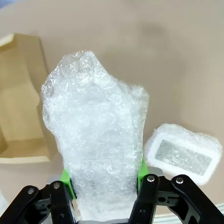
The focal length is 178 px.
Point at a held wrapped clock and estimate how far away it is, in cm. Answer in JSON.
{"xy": [94, 136], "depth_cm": 10.6}
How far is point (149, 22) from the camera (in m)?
0.303
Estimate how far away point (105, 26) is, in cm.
31.9
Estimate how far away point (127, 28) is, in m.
0.313
